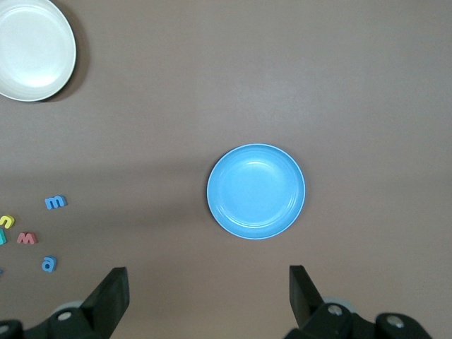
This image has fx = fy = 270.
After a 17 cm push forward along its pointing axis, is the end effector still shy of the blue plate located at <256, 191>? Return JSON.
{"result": true}
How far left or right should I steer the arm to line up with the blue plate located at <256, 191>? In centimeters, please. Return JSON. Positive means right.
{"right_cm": 7.4}
